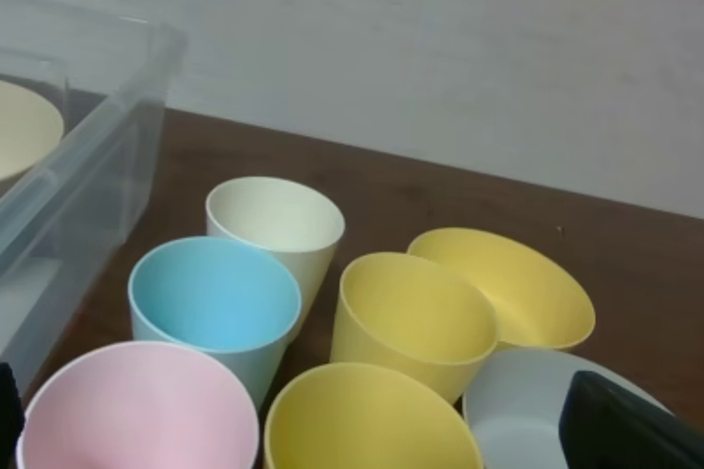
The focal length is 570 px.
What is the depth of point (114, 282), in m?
0.368
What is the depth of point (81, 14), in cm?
39.8
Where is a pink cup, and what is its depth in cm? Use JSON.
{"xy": [137, 447], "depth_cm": 23.8}
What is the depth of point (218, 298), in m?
0.292
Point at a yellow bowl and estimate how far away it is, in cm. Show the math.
Pixel: (542, 303)
Opposite edges: (455, 227), (570, 347)
Size in pixels = sqrt((570 - 455)**2 + (347 - 227)**2) = 166 px
Actual size ~ 10.7 cm
Depth = focal length * actual size / size in pixels = 570 * 10.7 / 166 = 36.7 cm
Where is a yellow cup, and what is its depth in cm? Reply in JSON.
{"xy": [370, 447], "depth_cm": 23.9}
